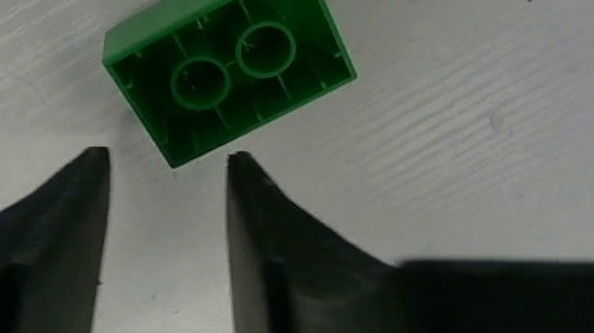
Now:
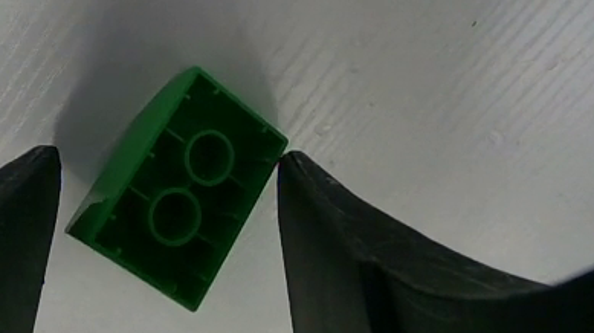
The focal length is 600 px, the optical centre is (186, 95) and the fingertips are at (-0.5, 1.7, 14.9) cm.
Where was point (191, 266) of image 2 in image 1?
[194, 134]
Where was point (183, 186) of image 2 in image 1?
[222, 61]
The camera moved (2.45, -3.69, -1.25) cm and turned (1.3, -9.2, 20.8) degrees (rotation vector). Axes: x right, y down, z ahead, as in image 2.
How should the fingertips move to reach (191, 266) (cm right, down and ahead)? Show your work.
In image 1: (194, 134)
Lens distortion: small
With the camera's turn undone = (194, 134) rotated by (-1.3, 9.2, -20.8) degrees = (306, 125)
Parallax in y = 125 − 266 = -141 px
Pixels from centre = 125 − 95 = 30 px
Depth = (focal length × move down − pixels from centre × move ahead) ÷ parallax = (600 × (-3.69) − 30 × (-1.25)) ÷ (-141) = (-2214 − (-37.5)) ÷ (-141) = -2176.5 ÷ (-141) = 15.4 cm
Right of the camera = (x − centre x) × depth ÷ focal length = (191 − 186) × 15.4 ÷ 600 = 0.1 cm
Down from the camera = (y − centre y) × depth ÷ focal length = (266 − 95) × 15.4 ÷ 600 = 4.4 cm
From the fingertips = (right, down, depth) − fingertips = (0.1, 4.4, 15.4) − (-0.5, 1.7, 14.9) = (0.6, 2.7, 0.5) cm
Between the fingers? no
